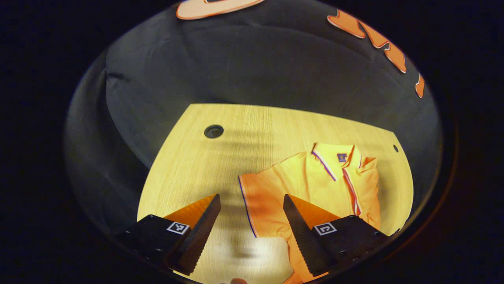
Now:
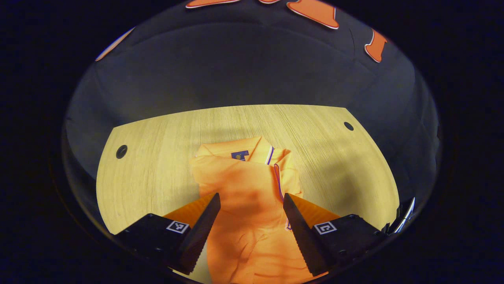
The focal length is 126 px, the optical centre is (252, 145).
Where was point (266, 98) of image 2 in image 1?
[351, 114]
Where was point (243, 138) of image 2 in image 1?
[340, 144]
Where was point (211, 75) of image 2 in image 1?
[326, 85]
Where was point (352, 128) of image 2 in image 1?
[397, 151]
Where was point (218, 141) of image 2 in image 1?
[325, 141]
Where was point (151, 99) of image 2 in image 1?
[261, 86]
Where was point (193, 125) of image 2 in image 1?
[299, 122]
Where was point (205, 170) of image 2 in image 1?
[323, 164]
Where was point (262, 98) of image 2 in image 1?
[349, 113]
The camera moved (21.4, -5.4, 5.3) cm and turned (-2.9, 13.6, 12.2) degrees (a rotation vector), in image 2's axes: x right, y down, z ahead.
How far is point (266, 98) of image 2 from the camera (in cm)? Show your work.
Match in image 1: (351, 114)
Lens distortion: too large to triangulate
Depth by eye ≈ 39.5 cm
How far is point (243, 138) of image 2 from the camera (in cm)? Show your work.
Match in image 1: (340, 144)
Lens distortion: too large to triangulate
Depth by eye ≈ 33.2 cm
